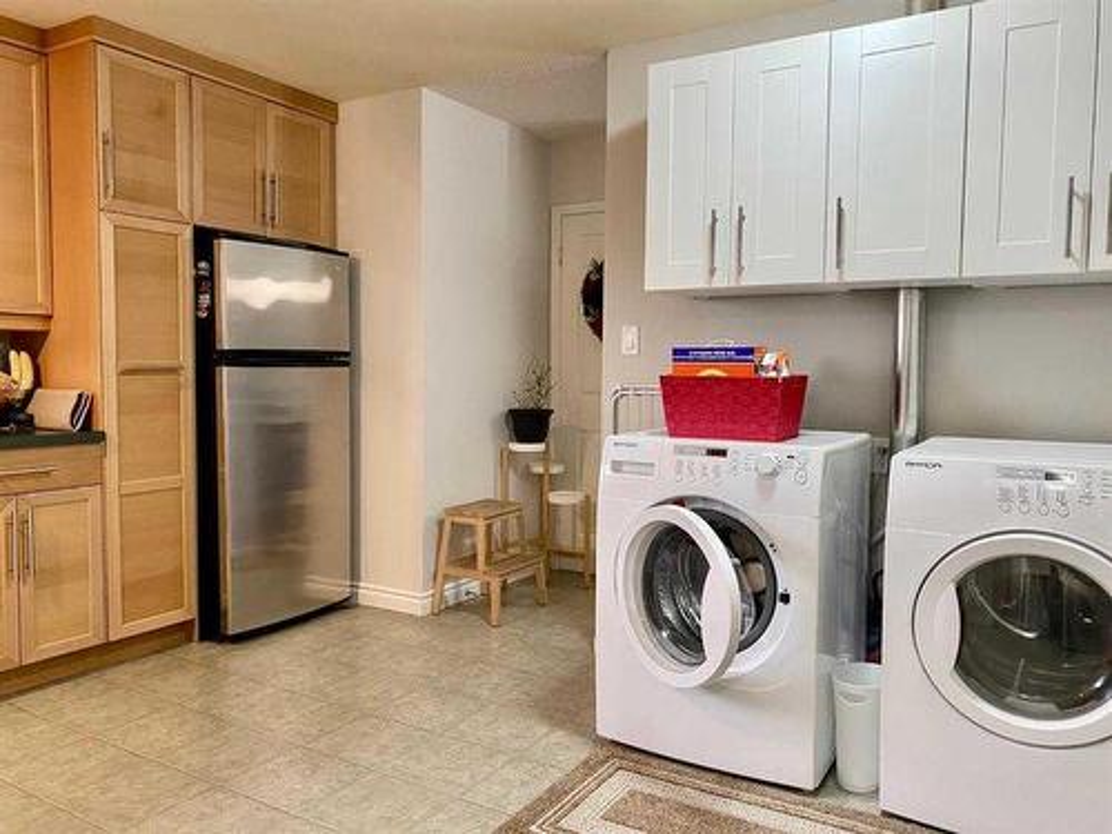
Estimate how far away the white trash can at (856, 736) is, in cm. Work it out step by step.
Opposite edges: (857, 661), (857, 794)
Physical size: about 35.1 cm
Size in pixels = 794 - 661 = 133 px
Focal length: about 860 px
Depth = focal length * physical size / size in pixels = 860 * 35.1 / 133 = 227.0 cm
